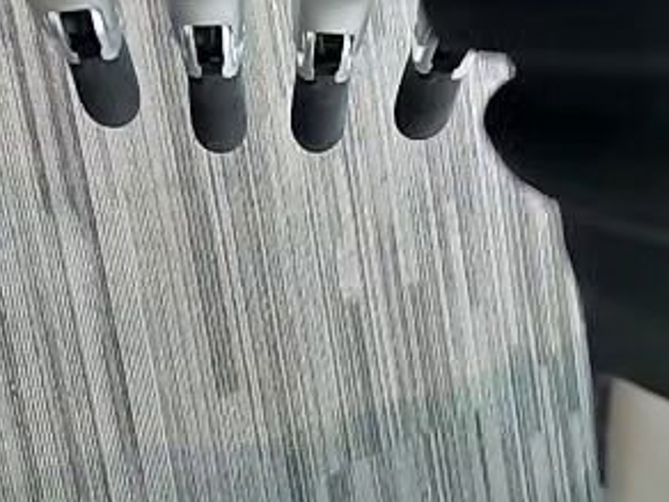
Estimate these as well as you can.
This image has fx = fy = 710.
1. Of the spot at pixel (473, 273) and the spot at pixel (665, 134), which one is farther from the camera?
The spot at pixel (473, 273) is more distant.
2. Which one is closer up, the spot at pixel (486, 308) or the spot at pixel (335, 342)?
The spot at pixel (335, 342) is closer to the camera.
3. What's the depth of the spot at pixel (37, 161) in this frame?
61.0 centimeters.
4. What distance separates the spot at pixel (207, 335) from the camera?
Somewhere near 70.5 centimeters.
